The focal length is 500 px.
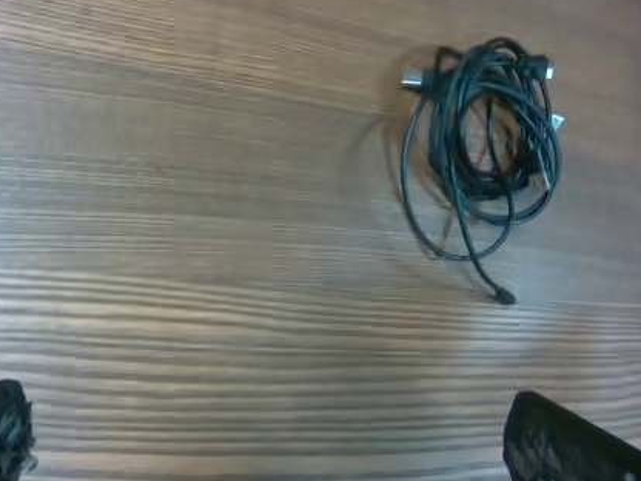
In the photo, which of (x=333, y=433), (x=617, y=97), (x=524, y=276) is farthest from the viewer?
(x=617, y=97)

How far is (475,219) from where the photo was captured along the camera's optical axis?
1.203 ft

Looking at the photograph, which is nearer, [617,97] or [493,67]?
[493,67]

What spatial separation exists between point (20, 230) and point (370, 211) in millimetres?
205

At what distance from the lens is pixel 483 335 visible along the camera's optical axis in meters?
0.360

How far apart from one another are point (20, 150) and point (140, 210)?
0.068 meters

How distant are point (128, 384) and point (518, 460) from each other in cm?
21.7

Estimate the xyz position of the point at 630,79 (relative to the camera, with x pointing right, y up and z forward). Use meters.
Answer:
(0.268, 0.140, 0.455)

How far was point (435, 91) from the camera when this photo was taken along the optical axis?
35.2cm

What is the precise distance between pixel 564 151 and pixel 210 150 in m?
0.285

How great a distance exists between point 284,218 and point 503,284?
17.3 centimetres

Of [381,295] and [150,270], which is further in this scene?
[381,295]

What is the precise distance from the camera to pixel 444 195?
0.357 meters

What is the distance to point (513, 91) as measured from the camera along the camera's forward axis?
345mm

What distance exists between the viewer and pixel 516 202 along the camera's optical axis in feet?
1.262

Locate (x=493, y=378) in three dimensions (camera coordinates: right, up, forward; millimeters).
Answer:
(120, -96, 361)

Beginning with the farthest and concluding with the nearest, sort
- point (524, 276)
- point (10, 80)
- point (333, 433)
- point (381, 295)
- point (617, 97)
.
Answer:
point (617, 97), point (524, 276), point (381, 295), point (333, 433), point (10, 80)

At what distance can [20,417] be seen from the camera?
89 mm

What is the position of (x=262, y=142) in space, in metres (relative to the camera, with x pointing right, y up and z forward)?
(-0.036, 0.060, 0.303)

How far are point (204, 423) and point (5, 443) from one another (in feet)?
0.660

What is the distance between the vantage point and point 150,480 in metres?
0.259

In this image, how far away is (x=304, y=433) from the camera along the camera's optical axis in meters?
0.298

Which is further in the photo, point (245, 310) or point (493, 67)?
point (493, 67)
